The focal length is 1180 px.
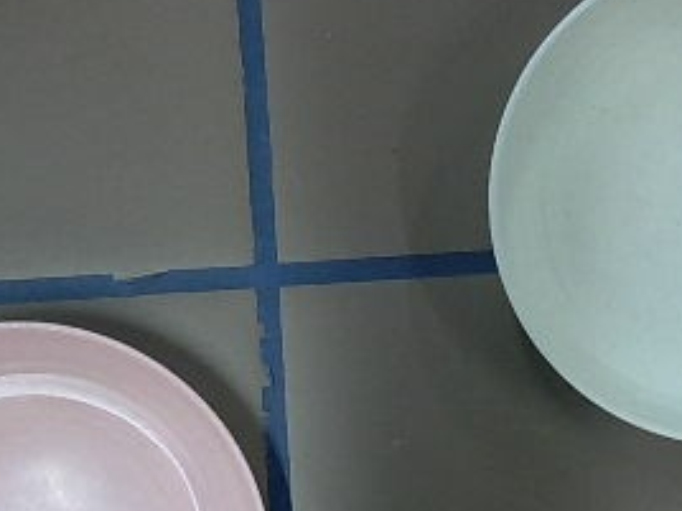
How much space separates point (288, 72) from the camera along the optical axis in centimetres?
50.4

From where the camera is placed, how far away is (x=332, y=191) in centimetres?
50.3

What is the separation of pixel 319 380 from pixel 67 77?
0.541ft

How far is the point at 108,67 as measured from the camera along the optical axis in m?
0.503

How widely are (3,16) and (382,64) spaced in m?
0.159

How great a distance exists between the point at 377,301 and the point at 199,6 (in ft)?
0.472

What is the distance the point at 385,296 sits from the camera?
502 millimetres

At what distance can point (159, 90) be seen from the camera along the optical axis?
1.651ft

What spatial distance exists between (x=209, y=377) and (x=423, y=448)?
9.6 centimetres

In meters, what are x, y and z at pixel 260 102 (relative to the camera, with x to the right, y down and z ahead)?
(-0.034, -0.064, 0.503)

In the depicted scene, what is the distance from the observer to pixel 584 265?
49.3 centimetres

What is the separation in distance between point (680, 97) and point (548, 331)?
0.371 feet

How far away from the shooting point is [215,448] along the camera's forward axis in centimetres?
49.3

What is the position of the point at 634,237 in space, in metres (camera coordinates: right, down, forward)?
(0.123, -0.007, 0.495)

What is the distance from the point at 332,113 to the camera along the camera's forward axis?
50.3 centimetres

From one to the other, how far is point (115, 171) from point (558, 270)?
19.0 centimetres

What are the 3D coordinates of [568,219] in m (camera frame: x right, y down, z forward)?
(0.095, -0.015, 0.493)

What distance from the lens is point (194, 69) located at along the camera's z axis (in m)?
0.503
